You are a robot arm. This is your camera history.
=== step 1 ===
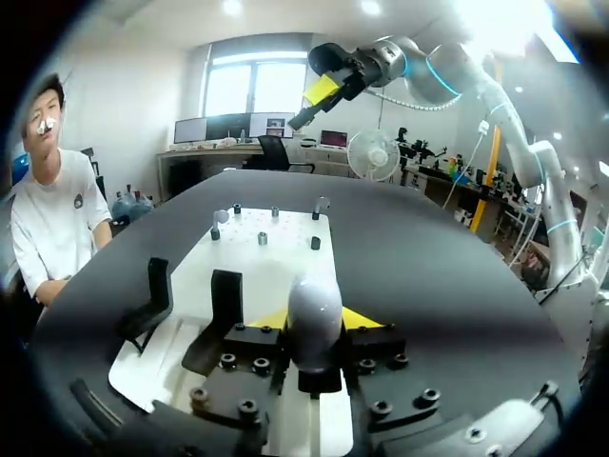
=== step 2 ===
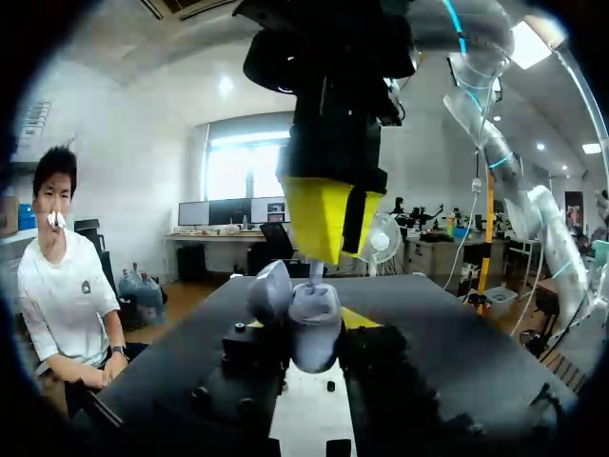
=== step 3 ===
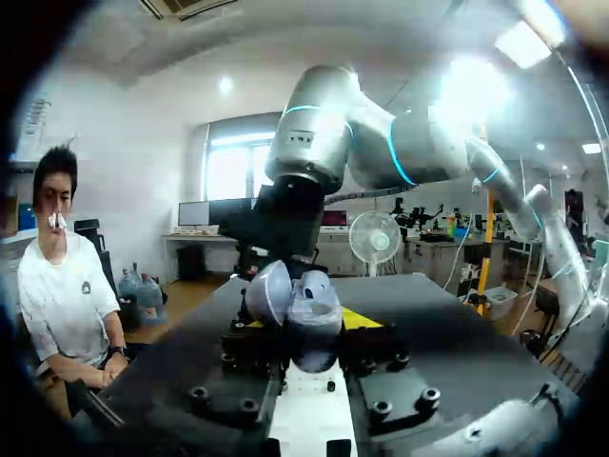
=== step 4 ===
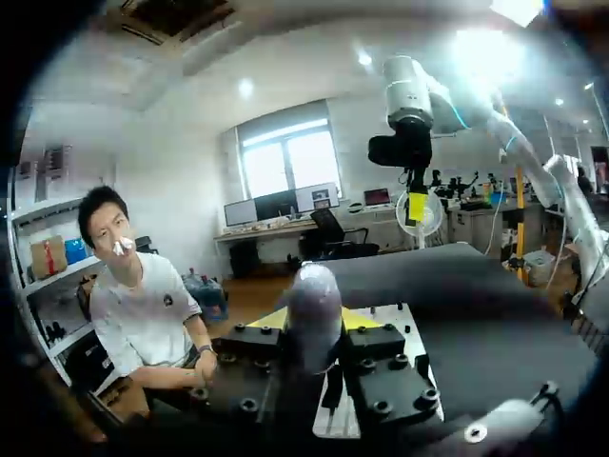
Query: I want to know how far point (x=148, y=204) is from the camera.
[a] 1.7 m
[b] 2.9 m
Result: [a] 1.7 m
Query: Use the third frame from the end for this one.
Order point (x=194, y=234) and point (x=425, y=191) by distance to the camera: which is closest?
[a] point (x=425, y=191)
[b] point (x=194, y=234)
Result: [b] point (x=194, y=234)
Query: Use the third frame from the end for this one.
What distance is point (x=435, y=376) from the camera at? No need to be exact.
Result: 0.2 m
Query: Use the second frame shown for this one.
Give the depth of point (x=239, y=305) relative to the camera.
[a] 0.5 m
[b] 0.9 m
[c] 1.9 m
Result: [a] 0.5 m
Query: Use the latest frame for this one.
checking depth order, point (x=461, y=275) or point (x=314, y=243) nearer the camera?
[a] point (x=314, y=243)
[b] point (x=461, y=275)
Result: [b] point (x=461, y=275)
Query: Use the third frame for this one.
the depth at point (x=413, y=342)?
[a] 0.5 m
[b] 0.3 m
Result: [b] 0.3 m
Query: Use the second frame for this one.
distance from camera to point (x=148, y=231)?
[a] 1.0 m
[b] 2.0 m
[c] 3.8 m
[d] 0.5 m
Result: [b] 2.0 m
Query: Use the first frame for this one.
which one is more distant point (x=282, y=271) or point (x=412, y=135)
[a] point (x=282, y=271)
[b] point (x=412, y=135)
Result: [b] point (x=412, y=135)
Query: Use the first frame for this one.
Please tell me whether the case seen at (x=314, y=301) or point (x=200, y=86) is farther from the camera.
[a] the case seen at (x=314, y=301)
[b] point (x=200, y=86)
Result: [b] point (x=200, y=86)
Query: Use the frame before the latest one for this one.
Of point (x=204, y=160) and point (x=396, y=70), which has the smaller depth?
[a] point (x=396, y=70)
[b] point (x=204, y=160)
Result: [a] point (x=396, y=70)
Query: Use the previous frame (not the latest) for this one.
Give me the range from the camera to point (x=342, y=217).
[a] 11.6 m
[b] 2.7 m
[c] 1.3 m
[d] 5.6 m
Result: [b] 2.7 m
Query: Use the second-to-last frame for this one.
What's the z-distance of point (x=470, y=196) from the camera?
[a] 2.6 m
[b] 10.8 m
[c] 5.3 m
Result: [a] 2.6 m
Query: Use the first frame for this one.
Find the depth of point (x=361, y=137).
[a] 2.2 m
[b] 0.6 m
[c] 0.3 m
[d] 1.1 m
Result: [d] 1.1 m
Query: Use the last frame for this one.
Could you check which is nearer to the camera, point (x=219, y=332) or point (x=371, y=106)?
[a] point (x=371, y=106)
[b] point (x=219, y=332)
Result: [b] point (x=219, y=332)
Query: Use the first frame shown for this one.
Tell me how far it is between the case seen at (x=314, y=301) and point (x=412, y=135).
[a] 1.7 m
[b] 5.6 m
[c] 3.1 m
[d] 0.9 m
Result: [c] 3.1 m
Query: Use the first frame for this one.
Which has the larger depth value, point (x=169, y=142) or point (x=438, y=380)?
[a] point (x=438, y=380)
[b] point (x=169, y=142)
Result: [b] point (x=169, y=142)
